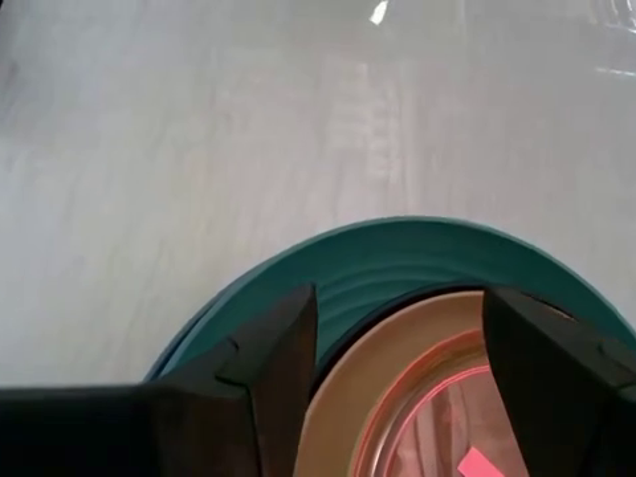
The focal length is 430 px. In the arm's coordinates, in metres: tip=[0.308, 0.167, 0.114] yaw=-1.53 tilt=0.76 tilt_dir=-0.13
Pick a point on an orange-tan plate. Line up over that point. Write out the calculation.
Orange-tan plate: at (382, 371)
Going straight down, the gripper lands at: (354, 354)
Gap right in the image ≈ 0.013 m
Gap up in the image ≈ -0.007 m
Image right, in the arm's axes = (cos(yaw), sin(yaw)) = (cos(-1.53), sin(-1.53)) = (0.041, -0.999)
Image up, in the arm's axes = (-sin(yaw), cos(yaw)) = (0.999, 0.041)
Move = gap right · image right + gap up · image up = 0.013 · (0.041, -0.999) + (-0.007) · (0.999, 0.041) = (-0.006, -0.013) m
New position = tip + move = (0.308, 0.167) + (-0.006, -0.013) = (0.302, 0.154) m
Length of the move = √((-0.006)² + (-0.013)²) = 0.014 m
Lined up before the move (within 0.02 m)? 0.014 < 0.02, so yes
